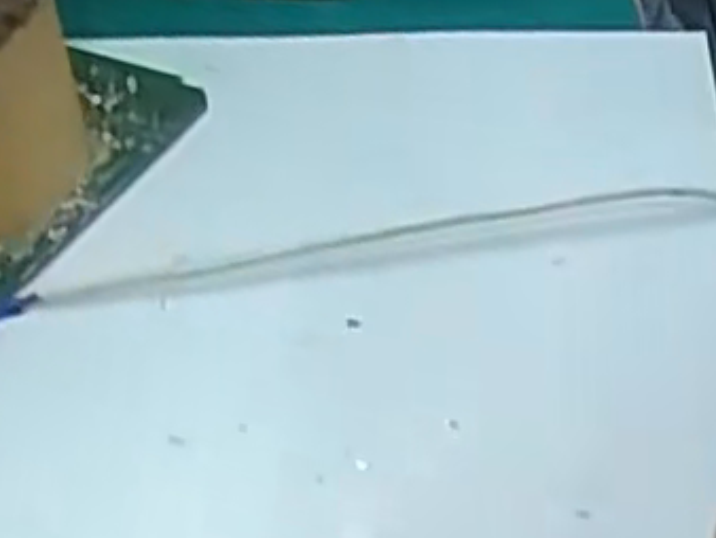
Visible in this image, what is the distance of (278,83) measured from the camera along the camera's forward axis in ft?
1.369

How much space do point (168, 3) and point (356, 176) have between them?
12.4 centimetres

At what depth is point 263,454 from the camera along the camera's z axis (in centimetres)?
31.6

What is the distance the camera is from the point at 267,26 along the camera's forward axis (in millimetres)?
445

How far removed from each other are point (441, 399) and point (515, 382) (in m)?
0.019

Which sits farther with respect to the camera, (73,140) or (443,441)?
(73,140)

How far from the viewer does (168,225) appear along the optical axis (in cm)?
37.0

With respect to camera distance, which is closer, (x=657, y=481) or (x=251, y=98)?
(x=657, y=481)

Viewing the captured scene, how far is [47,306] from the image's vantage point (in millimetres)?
351

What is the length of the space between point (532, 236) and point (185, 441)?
109mm

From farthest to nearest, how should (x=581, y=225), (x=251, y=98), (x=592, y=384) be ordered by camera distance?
(x=251, y=98) > (x=581, y=225) > (x=592, y=384)

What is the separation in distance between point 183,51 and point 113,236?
0.093 m

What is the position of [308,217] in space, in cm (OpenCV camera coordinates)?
(-1.4, -1.4, 36.4)

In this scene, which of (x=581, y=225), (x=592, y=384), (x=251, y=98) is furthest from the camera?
(x=251, y=98)

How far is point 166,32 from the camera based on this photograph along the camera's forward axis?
442mm

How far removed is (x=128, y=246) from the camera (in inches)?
14.33

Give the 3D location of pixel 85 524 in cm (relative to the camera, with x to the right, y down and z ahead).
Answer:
(-6.3, 5.9, 30.5)

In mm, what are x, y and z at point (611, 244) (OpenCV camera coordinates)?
(68, -7, 360)

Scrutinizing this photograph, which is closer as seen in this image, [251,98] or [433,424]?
[433,424]

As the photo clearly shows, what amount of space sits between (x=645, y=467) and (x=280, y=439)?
0.277 ft

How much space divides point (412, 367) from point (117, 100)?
146 mm

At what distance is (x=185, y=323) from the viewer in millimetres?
349

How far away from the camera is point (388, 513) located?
0.300m
